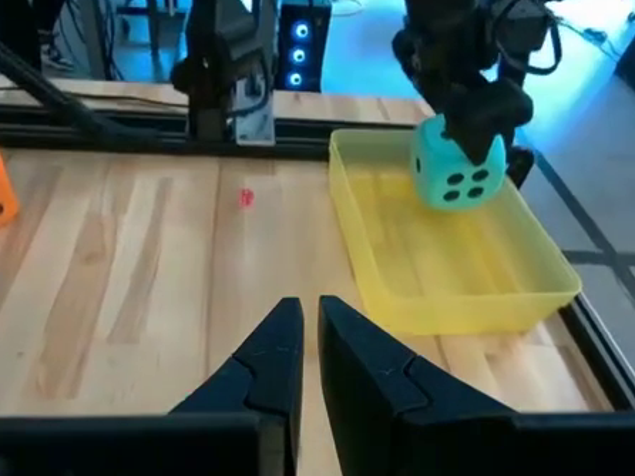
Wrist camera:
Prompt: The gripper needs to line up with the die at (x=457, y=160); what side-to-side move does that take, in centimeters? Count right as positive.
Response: +17.4

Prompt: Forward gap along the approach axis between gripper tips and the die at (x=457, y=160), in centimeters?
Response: 36.8

